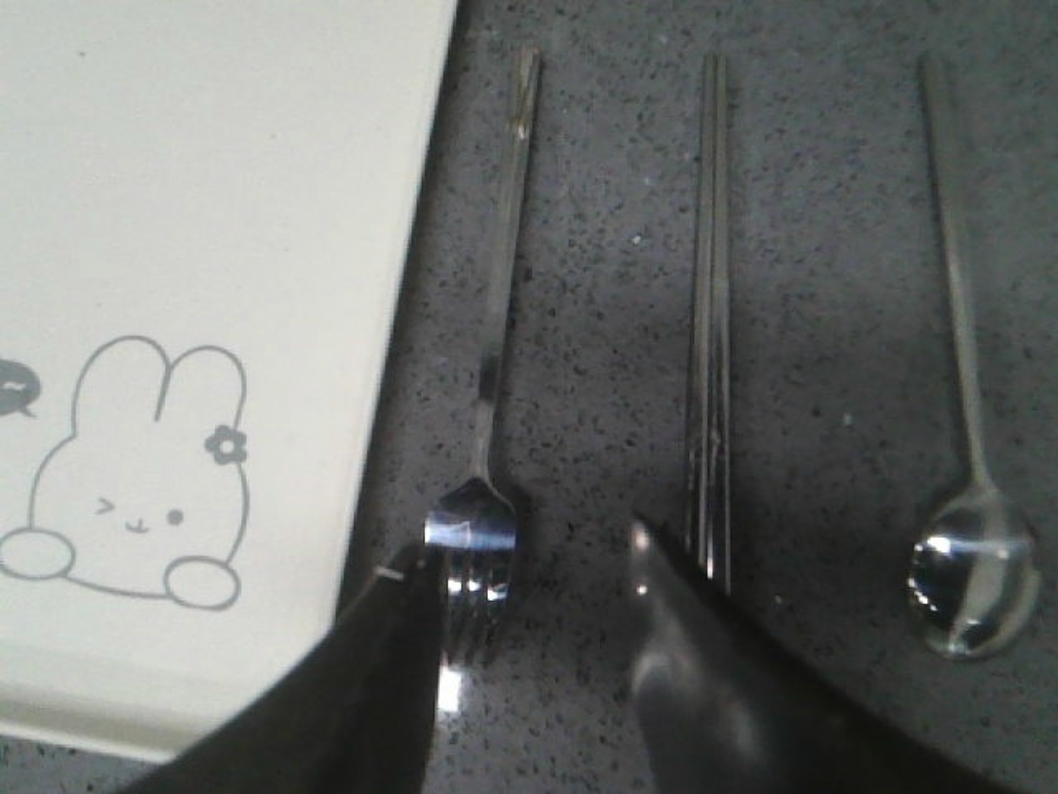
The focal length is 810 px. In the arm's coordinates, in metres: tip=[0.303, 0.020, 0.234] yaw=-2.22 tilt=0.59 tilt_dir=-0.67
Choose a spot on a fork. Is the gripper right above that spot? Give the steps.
Fork: pixel (471, 521)
Where the gripper would land: (536, 585)
Error right in the image ≈ -0.017 m
Error up in the image ≈ 0.017 m
Image right, in the arm's axes = (cos(yaw), sin(yaw)) = (cos(-2.22), sin(-2.22)) = (-0.605, -0.797)
Image up, in the arm's axes = (-sin(yaw), cos(yaw)) = (0.797, -0.605)
Move = error right × image right + error up × image up = -0.017 × (-0.605, -0.797) + 0.017 × (0.797, -0.605) = (0.024, 0.003) m
New position = tip + move = (0.303, 0.020) + (0.024, 0.003) = (0.327, 0.023) m
Length of the move = √(0.024² + 0.003²) = 0.024 m
Lined up (within 0.02 m)? 0.024 ≥ 0.02, so no
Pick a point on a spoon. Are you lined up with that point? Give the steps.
Spoon: pixel (976, 578)
Where the gripper would land: (536, 585)
Error right in the image ≈ 0.125 m
Error up in the image ≈ 0.001 m
Image right, in the arm's axes = (cos(yaw), sin(yaw)) = (cos(-2.22), sin(-2.22)) = (-0.605, -0.797)
Image up, in the arm's axes = (-sin(yaw), cos(yaw)) = (0.797, -0.605)
Move = error right × image right + error up × image up = 0.125 × (-0.605, -0.797) + 0.001 × (0.797, -0.605) = (-0.075, -0.100) m
New position = tip + move = (0.303, 0.020) + (-0.075, -0.100) = (0.228, -0.080) m
Length of the move = √((-0.075)² + (-0.100)²) = 0.125 m
Lined up (within 0.02 m)? 0.125 ≥ 0.02, so no
